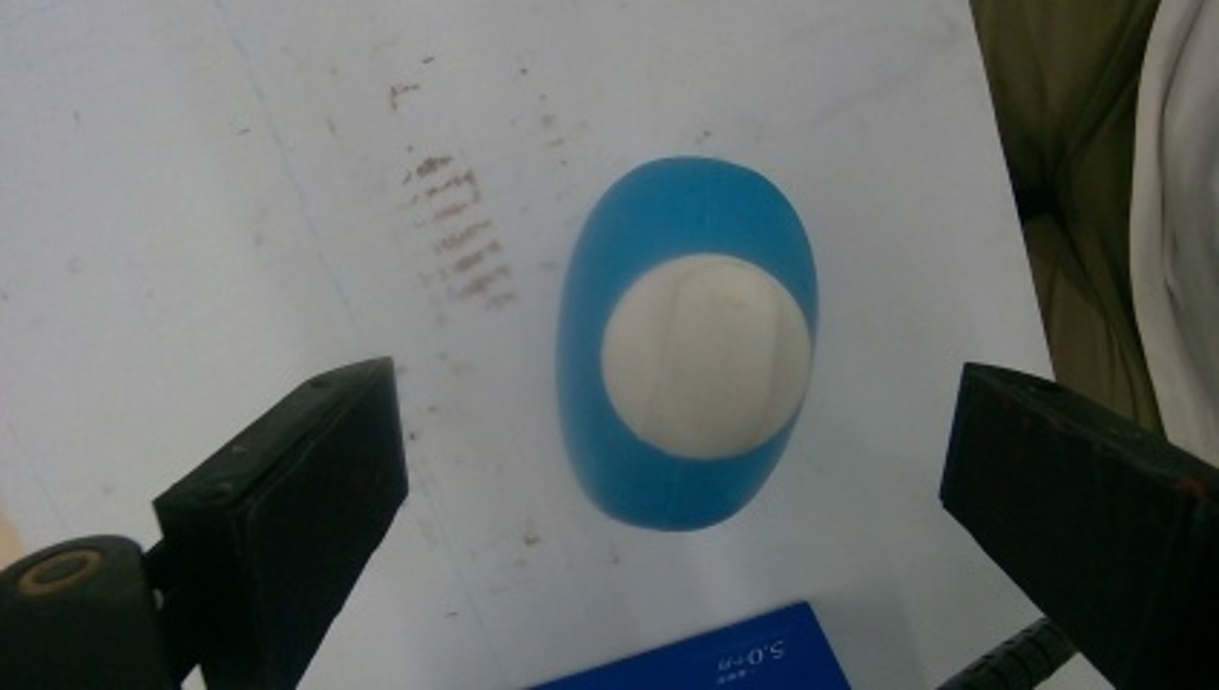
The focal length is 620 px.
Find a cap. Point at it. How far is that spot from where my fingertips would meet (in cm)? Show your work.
Where the fingertips would meet: at (666, 382), depth ≈ 11.2 cm
Cap: at (705, 357), depth ≈ 9.2 cm
Forward = object depth - fingertip depth = 9.2 - 11.2 = -2.0 cm
Right of the fingertips ≈ 0.4 cm
Down from the fingertips ≈ -0.5 cm
Total distance = √(forward² + right² + down²) = √((-2.0)² + 0.4² + (-0.5)²) = 2.1 cm
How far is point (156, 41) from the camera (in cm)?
27.6
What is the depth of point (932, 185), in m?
0.28
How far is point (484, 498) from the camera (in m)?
0.30
